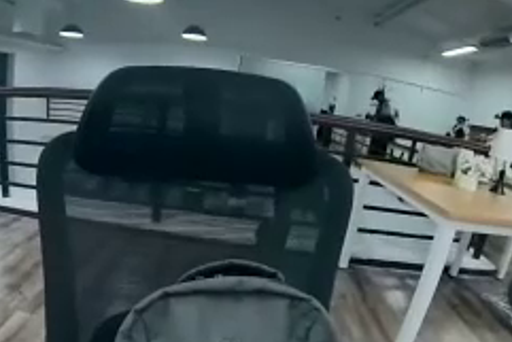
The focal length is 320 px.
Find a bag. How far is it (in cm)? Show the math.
Location: (219, 309)
Endpoints: (123, 321), (318, 302)
Size in pixels = √((318 − 123)² + (321 − 302)²) = 196 px
Physical size ≈ 25.3 cm
Distance from the camera = focal length × physical size / size in pixels = 320 × 25.3 / 196 = 41.3 cm
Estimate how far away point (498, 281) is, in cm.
211.2
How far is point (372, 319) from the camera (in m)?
1.622
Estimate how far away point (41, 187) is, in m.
0.438
